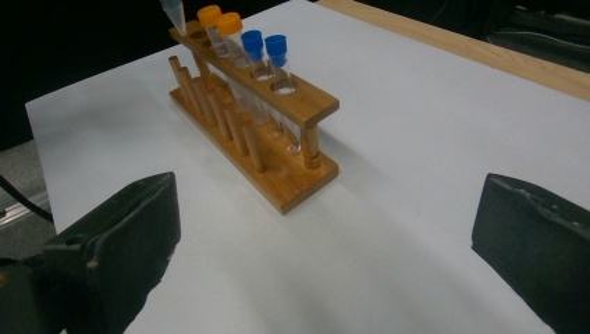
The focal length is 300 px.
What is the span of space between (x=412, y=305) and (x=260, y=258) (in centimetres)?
11.3

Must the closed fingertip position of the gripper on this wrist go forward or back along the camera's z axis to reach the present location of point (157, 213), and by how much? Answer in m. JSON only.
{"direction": "back", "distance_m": 0.038}

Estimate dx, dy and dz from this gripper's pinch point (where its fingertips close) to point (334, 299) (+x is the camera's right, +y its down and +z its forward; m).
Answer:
(0.019, 0.086, 0.097)

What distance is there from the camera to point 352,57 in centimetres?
43.1

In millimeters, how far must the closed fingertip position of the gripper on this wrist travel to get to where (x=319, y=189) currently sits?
165

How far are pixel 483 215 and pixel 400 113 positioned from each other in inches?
10.83

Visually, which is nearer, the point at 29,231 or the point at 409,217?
the point at 409,217

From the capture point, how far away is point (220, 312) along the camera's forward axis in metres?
0.21

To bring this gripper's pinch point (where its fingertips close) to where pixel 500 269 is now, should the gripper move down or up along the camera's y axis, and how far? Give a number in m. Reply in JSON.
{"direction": "down", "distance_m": 0.020}

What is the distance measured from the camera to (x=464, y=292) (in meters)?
0.20

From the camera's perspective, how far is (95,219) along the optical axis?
0.06m

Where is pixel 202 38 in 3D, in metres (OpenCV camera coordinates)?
(-0.098, -0.137, 0.320)

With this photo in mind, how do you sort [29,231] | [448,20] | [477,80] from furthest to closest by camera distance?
[448,20], [29,231], [477,80]

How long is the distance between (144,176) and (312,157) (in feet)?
0.58

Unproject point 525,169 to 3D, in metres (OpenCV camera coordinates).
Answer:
(0.207, 0.002, 0.270)

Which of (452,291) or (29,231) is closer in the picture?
(452,291)

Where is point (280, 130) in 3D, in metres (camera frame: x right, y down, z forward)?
(-0.015, -0.038, 0.316)

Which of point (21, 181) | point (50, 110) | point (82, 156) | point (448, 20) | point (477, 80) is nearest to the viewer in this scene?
point (82, 156)

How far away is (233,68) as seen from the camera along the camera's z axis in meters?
0.27

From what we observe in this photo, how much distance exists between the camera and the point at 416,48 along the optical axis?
1.417ft

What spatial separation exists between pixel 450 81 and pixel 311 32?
23.7cm

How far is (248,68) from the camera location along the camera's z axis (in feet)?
0.88

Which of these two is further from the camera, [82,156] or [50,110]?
[50,110]

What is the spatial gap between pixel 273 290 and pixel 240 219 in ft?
0.23

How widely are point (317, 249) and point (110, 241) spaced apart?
0.634 ft

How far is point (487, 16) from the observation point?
139.1 cm

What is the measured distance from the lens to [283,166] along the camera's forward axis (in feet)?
0.92
